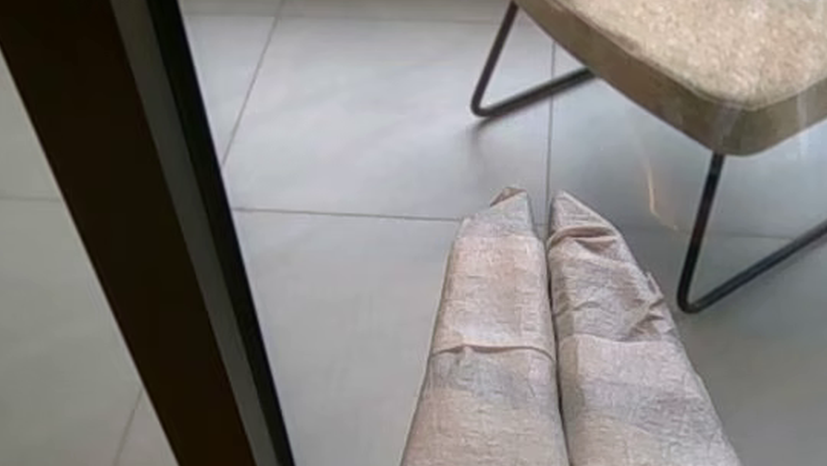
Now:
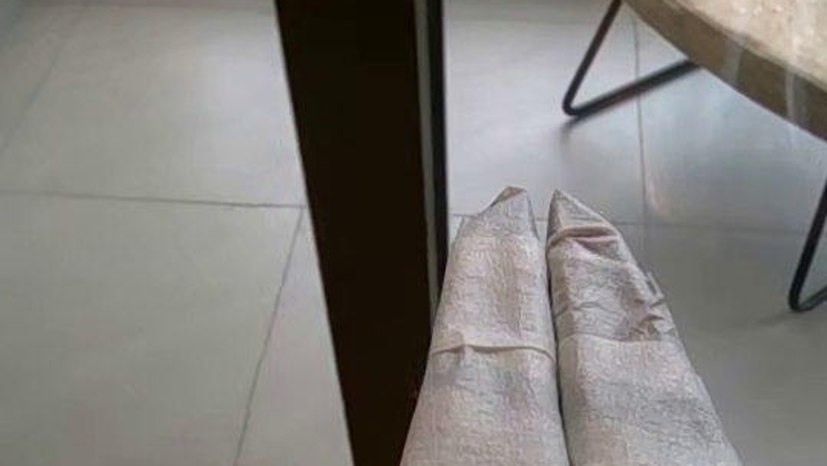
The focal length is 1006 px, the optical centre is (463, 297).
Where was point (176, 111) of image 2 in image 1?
hidden
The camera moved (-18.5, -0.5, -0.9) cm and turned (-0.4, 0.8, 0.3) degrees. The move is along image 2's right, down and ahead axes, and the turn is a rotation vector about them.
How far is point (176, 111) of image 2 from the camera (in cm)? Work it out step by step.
Match in image 1: hidden, so can't triangulate
Depth ≈ 184.3 cm
